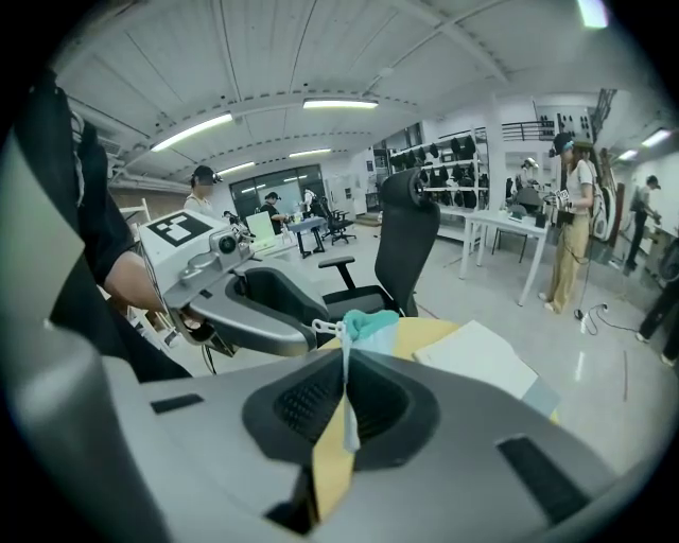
Measured from the camera, the point at 254,157 is 11.9 feet away.
Measured from the camera, the point at 312,266 is 9.1 feet away.
Measured from the camera, the point at 337,299 is 3.7 feet away.
Measured from the camera, the point at 473,170 is 5.8 feet away.
